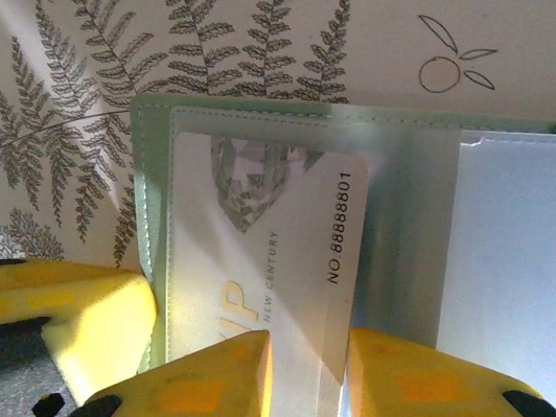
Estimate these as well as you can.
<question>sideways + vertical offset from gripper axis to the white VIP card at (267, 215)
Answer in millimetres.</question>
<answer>left by 10 millimetres; up by 26 millimetres</answer>
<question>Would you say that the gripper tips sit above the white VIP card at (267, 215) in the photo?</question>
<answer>no</answer>
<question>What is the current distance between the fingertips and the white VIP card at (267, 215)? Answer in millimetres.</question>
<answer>33 millimetres</answer>
